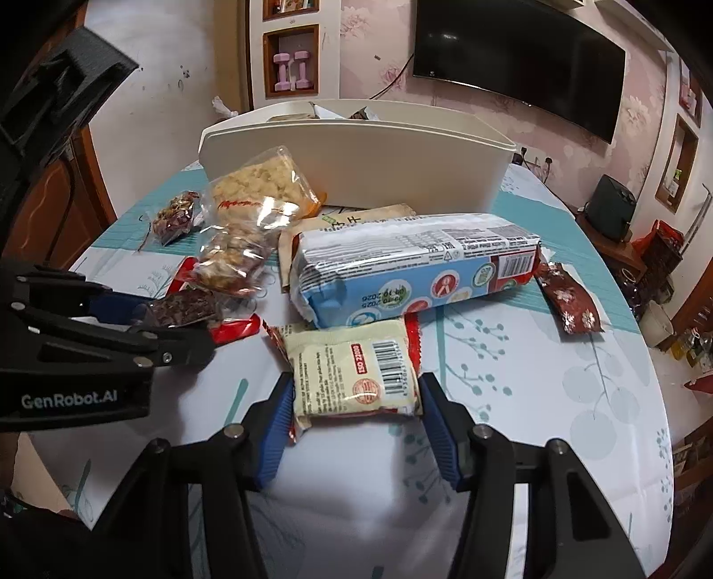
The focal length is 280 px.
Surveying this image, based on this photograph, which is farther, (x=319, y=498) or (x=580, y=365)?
(x=580, y=365)

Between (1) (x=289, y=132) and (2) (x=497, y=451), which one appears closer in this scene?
(2) (x=497, y=451)

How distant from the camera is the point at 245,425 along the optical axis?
77mm

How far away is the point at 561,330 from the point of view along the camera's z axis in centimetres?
15.1

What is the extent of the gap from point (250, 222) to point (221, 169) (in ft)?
0.396

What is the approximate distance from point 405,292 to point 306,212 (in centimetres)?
11.4

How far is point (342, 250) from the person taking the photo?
0.383ft

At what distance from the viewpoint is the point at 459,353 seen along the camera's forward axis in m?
0.142

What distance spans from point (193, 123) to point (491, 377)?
2.605 metres

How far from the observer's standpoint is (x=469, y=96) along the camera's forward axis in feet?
2.978

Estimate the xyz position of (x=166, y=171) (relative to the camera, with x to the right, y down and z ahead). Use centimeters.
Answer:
(-150.1, -106.3, 156.7)

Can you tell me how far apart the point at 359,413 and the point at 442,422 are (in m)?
0.038

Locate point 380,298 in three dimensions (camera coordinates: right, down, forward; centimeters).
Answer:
(1.1, -0.4, 12.1)

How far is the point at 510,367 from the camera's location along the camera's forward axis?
5.29 inches

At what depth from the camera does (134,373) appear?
0.216ft

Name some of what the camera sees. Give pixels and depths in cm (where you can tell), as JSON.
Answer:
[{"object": "tan paper-look cracker packet", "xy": [351, 219]}, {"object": "long white-and-blue biscuit pack", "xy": [415, 272], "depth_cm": 11.9}, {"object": "barcode", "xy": [391, 368], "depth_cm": 11.4}]

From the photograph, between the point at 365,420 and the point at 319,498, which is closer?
the point at 319,498

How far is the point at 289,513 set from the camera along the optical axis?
86 mm
